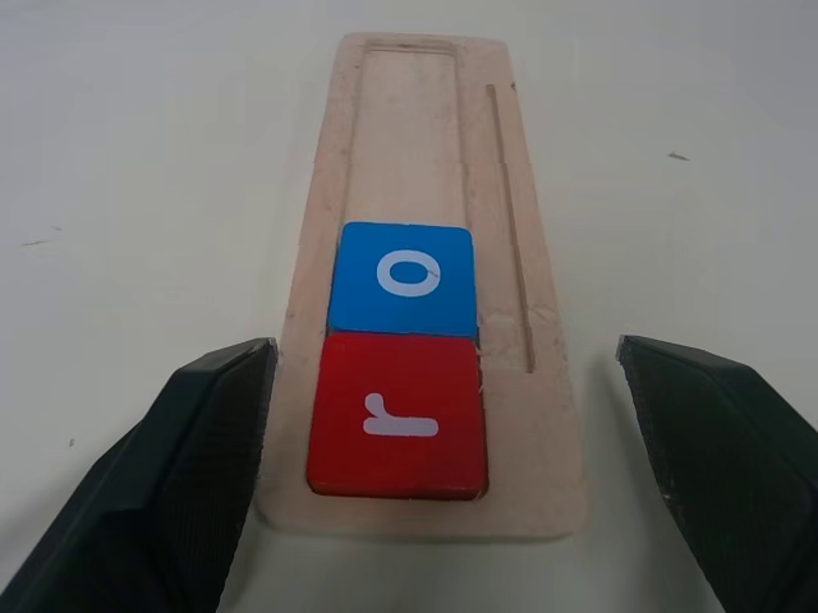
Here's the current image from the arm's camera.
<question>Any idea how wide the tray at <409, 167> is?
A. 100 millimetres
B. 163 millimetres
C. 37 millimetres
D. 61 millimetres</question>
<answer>D. 61 millimetres</answer>
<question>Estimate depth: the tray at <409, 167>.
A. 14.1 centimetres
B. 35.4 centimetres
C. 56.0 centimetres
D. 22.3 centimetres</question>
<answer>A. 14.1 centimetres</answer>
